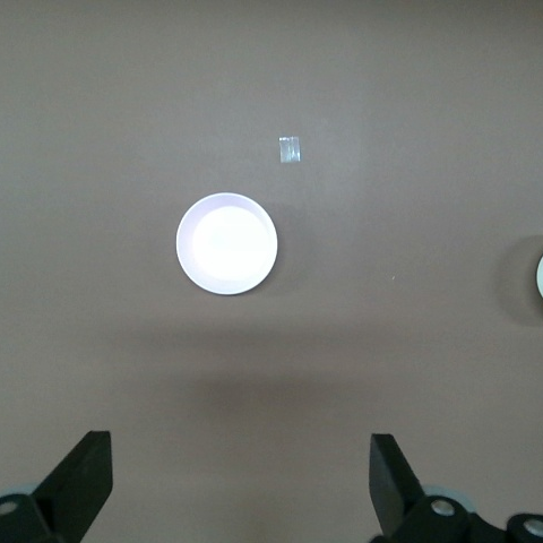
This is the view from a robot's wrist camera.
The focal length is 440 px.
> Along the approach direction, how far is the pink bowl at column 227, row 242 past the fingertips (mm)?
394mm
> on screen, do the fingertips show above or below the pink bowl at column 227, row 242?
below
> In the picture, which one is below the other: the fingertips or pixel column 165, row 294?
the fingertips
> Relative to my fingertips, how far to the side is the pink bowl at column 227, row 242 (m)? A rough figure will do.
0.04m left
